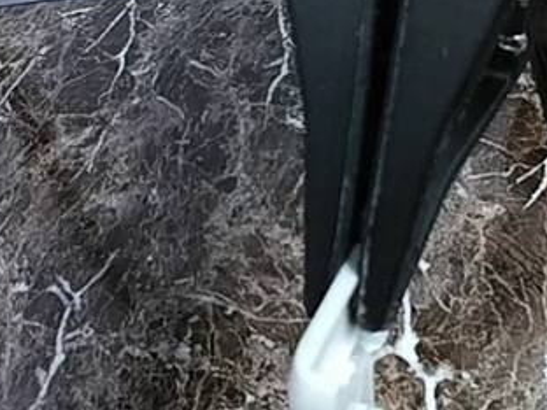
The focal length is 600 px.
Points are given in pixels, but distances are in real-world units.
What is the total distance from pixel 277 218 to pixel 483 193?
0.142 meters

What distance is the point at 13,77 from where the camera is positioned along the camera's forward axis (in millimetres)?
580

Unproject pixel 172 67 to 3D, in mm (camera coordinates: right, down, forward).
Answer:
(-94, -126, 542)

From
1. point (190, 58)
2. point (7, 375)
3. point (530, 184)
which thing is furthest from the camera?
point (190, 58)

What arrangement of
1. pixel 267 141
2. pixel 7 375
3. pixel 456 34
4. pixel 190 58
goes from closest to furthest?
pixel 456 34 < pixel 7 375 < pixel 267 141 < pixel 190 58

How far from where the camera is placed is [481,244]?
371 millimetres

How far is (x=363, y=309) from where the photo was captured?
0.304 ft

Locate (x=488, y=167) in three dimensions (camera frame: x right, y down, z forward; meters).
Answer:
(0.152, -0.025, 0.409)

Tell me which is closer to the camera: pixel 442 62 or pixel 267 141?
pixel 442 62

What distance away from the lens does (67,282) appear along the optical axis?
0.403m

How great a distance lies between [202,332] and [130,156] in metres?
0.174

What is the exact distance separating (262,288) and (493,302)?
0.143 meters

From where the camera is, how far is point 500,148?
419 mm

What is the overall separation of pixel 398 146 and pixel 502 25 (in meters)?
0.025

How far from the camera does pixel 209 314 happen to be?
37.3 centimetres

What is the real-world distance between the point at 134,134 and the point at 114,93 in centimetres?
6.6

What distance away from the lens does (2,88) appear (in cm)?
56.9

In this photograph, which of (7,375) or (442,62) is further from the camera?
(7,375)

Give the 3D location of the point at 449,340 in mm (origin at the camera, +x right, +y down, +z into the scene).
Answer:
(101, 80, 334)

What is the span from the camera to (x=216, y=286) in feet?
1.264

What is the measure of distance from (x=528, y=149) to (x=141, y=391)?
31.4 centimetres

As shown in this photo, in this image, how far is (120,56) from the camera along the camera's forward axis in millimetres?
569

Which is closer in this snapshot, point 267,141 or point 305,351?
point 305,351
